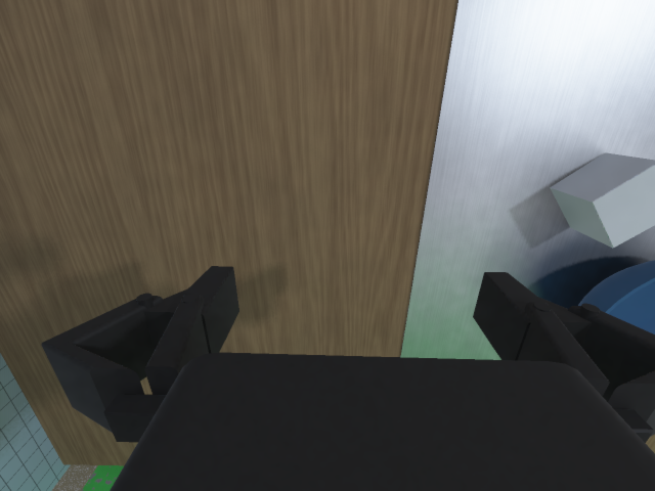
Q: Find the distance between point (572,303) and the camera. Tell me briefly.
A: 0.279 meters or so.
Q: Find the distance between the cube @ (609,197) and the camera. Tell me briefly.
A: 0.196 meters or so.
Q: Find the distance between point (158,264) and the camera. Tell me briefly.
A: 0.272 meters or so.
Q: Find the distance between point (62,299) and the camera. Tell me briefly.
A: 0.289 meters or so.
Q: Find the distance between point (54,302) and the camera. Tell me briefly.
A: 0.290 meters or so.
Q: Find the distance between point (435,198) and the camera. Tell me briefly.
A: 0.241 meters or so.
Q: What is the direct line distance between the cube @ (609,197) and point (354,247)? Tell me briefly.
A: About 0.176 meters apart.
Q: what depth is point (354,247) at
Tell me briefly.
A: I'd say 0.262 meters.
